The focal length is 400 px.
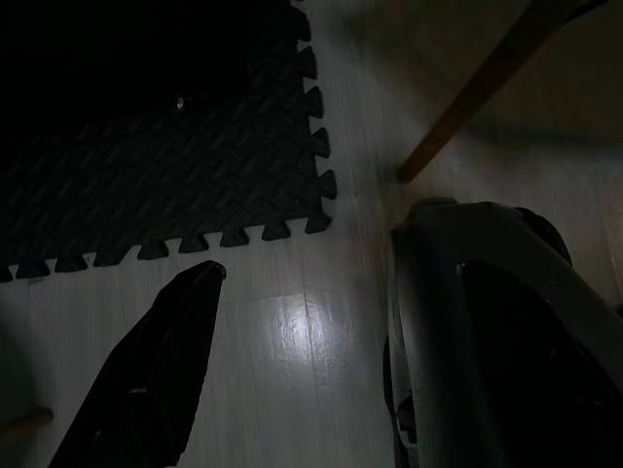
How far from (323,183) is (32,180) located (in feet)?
1.238

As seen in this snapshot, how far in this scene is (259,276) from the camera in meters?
0.495

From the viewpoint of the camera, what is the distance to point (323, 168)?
49.4 centimetres

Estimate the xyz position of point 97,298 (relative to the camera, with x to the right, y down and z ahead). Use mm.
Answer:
(-277, 86, 502)

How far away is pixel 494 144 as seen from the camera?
486mm

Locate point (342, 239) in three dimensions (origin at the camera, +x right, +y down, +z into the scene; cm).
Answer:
(3.2, 1.0, 49.2)

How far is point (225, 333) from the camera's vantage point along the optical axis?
0.496 meters

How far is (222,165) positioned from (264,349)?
9.20 inches

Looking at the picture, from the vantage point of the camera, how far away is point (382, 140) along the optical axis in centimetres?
49.4

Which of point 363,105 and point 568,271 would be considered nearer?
point 568,271

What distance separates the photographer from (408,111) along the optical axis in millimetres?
495

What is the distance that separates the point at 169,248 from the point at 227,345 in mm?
142

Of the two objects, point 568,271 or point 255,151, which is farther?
point 255,151

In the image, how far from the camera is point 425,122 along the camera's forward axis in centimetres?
49.4

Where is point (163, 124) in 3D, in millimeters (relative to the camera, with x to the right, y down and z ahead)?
(-191, -133, 494)

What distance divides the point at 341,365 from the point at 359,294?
89 mm

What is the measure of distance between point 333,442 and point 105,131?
0.478 metres

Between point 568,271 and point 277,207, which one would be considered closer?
point 568,271

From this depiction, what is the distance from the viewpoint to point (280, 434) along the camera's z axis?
1.594ft

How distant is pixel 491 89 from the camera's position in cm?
29.0

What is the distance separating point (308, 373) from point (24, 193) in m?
0.431
